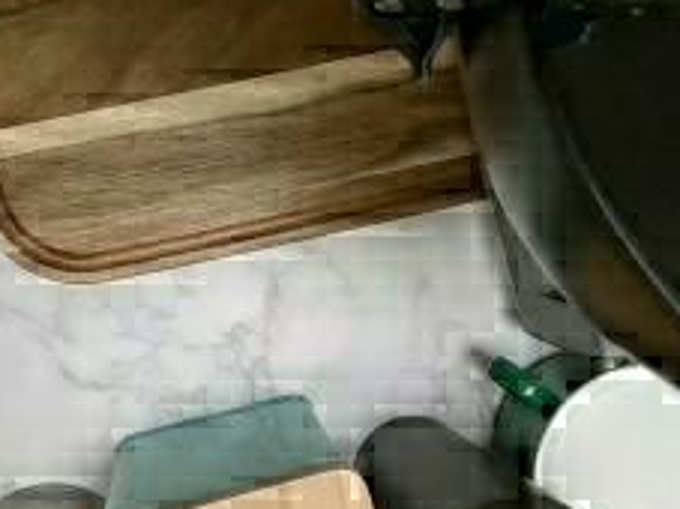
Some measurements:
**Question:** Check whether the distance from the camera to pixel [49, 85] exceeds 0.3 meters.
[A] No
[B] Yes
**Answer:** B

**Question:** the camera and pixel [396, 438] less than 0.3 meters apart?
[A] No
[B] Yes
**Answer:** A

**Question:** Estimate depth: pixel [627, 504].
[A] 0.46 meters
[B] 0.28 meters
[C] 0.77 meters
[D] 1.29 meters
**Answer:** A

**Question:** Could you check if pixel [28, 276] is closer to the camera than 0.3 meters?
[A] Yes
[B] No
**Answer:** B

**Question:** Depth reading at pixel [528, 342]?
[A] 0.92 meters
[B] 1.61 meters
[C] 0.30 meters
[D] 0.53 meters
**Answer:** D

**Question:** distance from camera to pixel [79, 432]?
[A] 0.50 meters
[B] 0.06 meters
[C] 0.11 meters
[D] 0.24 meters
**Answer:** A

